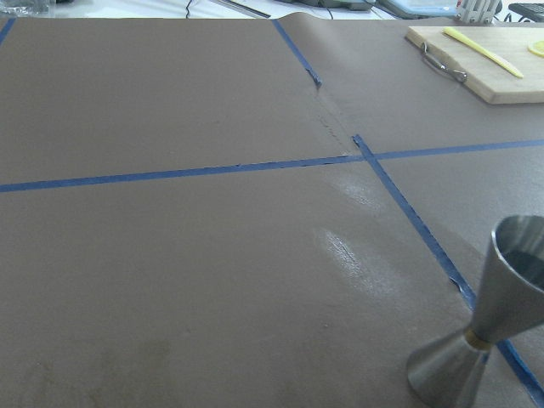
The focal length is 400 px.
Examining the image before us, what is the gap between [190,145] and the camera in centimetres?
39.2

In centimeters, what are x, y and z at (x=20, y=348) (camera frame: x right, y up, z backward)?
(-14.7, -8.3, -23.0)

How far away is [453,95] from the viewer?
0.523m

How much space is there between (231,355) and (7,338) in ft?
0.439

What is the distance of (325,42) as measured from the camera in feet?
2.046

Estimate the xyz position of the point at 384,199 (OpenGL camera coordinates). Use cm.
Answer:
(10.1, 0.6, -35.7)

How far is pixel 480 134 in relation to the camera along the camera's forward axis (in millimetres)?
455

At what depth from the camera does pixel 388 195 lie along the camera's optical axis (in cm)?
36.2

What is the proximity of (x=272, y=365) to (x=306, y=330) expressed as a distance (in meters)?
0.033

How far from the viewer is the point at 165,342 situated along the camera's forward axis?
0.241 m

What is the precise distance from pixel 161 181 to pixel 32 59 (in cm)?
30.0

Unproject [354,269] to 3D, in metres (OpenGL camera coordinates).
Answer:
(0.061, -0.047, -0.294)

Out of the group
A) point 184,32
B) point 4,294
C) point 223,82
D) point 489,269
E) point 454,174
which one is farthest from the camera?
point 184,32

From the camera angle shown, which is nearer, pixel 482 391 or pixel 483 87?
pixel 482 391

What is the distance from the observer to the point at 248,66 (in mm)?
536

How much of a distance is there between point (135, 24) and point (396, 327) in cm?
58.6

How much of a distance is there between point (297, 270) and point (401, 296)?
2.99 inches

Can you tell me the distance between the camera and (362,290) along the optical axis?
281mm

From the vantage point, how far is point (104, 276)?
27.2 centimetres

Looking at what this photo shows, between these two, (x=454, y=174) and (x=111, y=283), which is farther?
(x=454, y=174)

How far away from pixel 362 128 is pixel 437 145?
8.2cm

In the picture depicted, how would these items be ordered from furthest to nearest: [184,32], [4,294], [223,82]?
[184,32] → [223,82] → [4,294]

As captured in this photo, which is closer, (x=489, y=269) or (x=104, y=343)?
(x=489, y=269)
